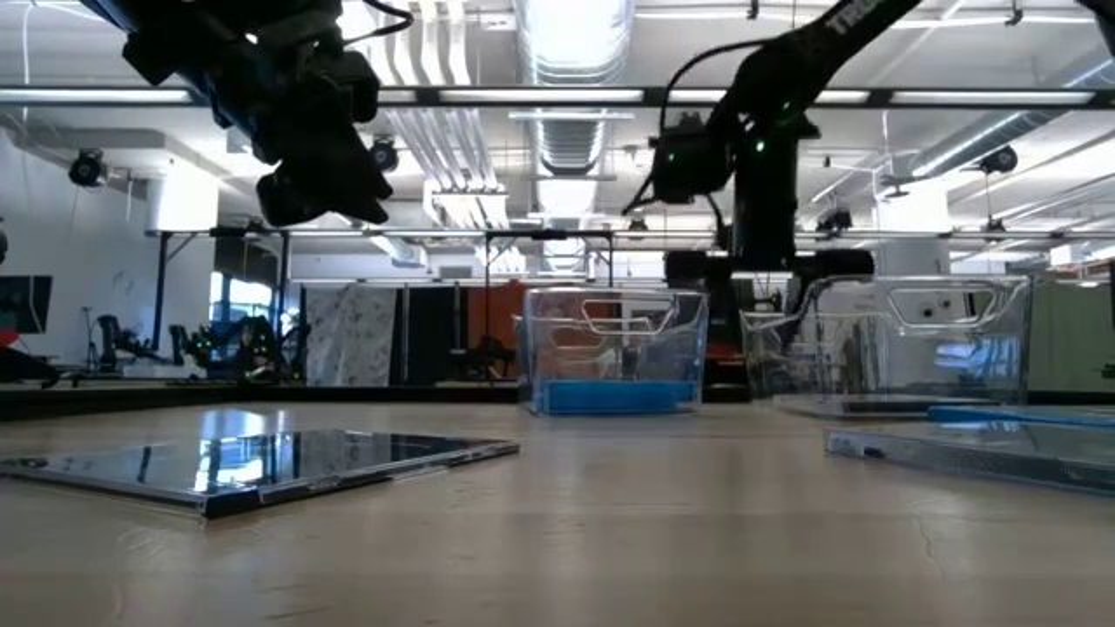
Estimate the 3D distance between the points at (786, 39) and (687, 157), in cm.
13.0
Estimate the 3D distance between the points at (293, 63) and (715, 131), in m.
0.36
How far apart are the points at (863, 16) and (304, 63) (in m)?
0.45
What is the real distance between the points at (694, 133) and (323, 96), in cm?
34.8
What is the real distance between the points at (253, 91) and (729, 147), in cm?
41.4
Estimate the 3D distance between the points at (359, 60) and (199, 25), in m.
0.11
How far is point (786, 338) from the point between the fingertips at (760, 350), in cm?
2.8
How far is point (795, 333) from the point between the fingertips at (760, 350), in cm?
3.7
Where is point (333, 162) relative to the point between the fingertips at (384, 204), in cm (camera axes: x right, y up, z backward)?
-2.6, 2.3, 2.8
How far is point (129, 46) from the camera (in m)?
0.41
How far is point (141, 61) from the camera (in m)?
0.41
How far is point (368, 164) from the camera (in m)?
0.40
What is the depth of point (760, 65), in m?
0.51
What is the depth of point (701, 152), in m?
0.54
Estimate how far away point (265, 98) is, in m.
0.40
